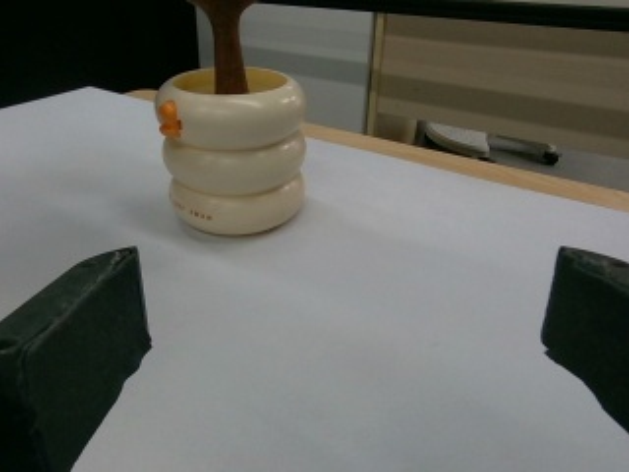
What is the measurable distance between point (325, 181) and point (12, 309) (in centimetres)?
25.1

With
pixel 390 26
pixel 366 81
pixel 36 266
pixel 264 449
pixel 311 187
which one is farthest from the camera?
pixel 366 81

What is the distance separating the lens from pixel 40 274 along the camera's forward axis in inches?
10.39

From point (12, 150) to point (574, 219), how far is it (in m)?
0.53

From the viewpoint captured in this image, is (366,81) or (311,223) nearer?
(311,223)

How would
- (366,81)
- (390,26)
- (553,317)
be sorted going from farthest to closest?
(366,81) → (390,26) → (553,317)

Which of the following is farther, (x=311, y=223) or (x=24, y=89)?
(x=24, y=89)

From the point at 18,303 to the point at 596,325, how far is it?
10.85 inches

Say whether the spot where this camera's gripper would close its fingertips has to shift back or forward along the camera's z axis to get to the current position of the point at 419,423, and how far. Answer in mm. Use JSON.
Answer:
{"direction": "forward", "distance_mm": 75}

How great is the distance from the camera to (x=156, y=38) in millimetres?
1220

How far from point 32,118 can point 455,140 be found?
66.53 inches

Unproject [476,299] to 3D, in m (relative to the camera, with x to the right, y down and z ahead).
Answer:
(0.097, 0.038, 0.257)

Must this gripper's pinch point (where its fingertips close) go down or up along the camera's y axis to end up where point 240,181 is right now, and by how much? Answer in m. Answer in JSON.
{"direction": "up", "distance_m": 0.042}

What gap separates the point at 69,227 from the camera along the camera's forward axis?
311 millimetres

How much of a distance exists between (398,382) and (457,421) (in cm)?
3.1

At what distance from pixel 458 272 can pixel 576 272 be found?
8.01 inches

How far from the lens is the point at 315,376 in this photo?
8.16 inches

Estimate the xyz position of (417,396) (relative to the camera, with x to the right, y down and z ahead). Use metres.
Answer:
(0.048, 0.075, 0.200)

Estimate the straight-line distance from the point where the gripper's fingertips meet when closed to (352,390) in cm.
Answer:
11.2

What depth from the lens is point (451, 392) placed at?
0.20 meters

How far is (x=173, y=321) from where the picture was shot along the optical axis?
0.23m

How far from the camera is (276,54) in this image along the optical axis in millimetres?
1593

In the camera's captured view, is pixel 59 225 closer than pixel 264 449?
No

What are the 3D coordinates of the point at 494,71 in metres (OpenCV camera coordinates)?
(0.537, -0.491, 1.281)

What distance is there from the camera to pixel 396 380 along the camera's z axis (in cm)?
20.7

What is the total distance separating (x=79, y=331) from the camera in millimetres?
66

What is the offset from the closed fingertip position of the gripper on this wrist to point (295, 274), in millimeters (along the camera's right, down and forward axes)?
(-18, 18, 161)
